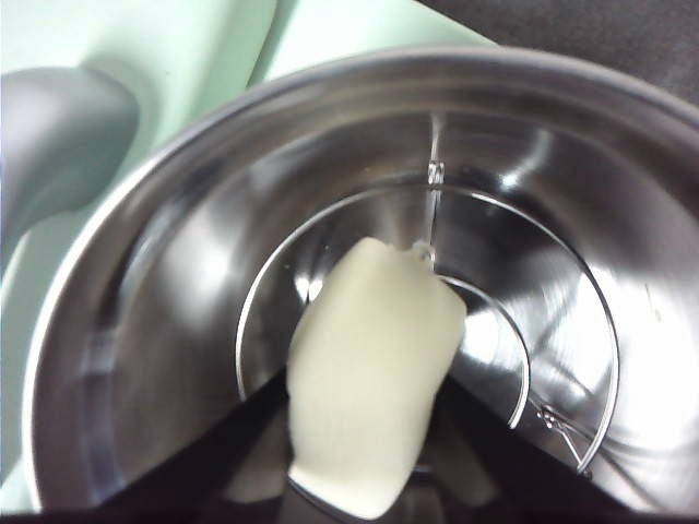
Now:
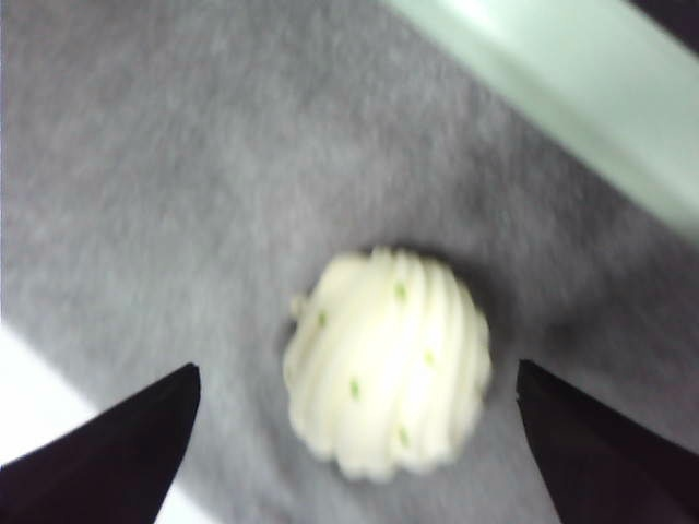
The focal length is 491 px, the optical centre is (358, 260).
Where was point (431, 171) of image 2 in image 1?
out of view
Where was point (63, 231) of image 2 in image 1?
out of view
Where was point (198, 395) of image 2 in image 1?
on the gripper
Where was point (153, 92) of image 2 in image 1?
out of view
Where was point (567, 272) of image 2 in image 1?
out of view
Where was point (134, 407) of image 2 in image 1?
on the gripper
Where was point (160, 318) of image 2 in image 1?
out of view
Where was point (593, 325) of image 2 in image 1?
out of view
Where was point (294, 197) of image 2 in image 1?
out of view
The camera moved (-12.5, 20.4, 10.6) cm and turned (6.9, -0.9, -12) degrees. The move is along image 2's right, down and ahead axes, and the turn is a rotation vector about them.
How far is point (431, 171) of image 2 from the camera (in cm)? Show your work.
In image 1: out of view, so can't triangulate
Depth ~ 13.8 cm
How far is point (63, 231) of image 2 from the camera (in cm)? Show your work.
In image 1: out of view, so can't triangulate
Depth ~ 15.6 cm
